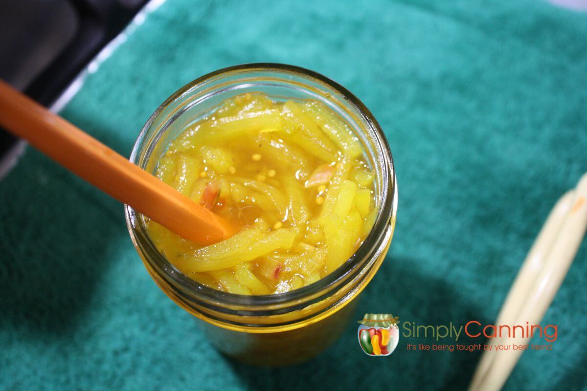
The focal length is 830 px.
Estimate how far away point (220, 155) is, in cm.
24.0
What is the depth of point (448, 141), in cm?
31.4
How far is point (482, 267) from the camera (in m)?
0.29
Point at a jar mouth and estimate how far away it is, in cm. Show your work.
Location: (293, 294)
Edges: (159, 276), (385, 138)
Size in the image = sqrt((385 - 159)**2 + (276 - 138)**2) = 265 px
Real size ~ 7.0 cm
Depth = focal length * real size / size in the image = 830 * 7.0 / 265 = 21.9 cm
